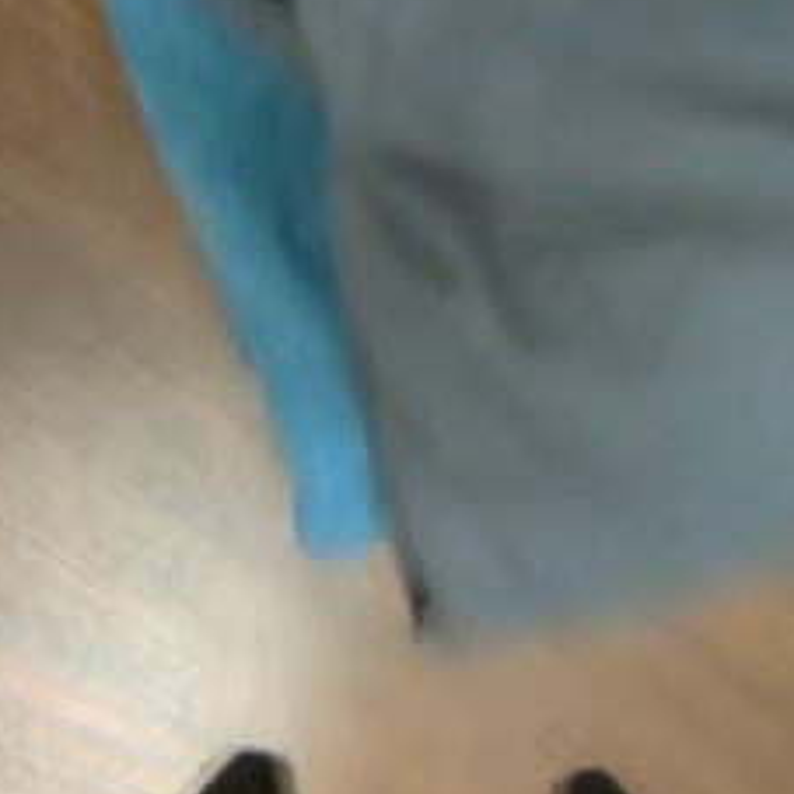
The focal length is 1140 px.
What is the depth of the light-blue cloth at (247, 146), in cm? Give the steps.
True span ~ 3.0 cm
Opposite edges: (174, 174), (318, 121)
Span in pixels = sqrt((318 - 174)**2 + (174 - 121)**2) = 153 px
Depth = focal length * true span / span in pixels = 1140 * 3.0 / 153 = 22.4 cm
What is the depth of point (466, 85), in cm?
21.5
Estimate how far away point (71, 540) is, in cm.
25.1
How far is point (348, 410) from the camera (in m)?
0.239
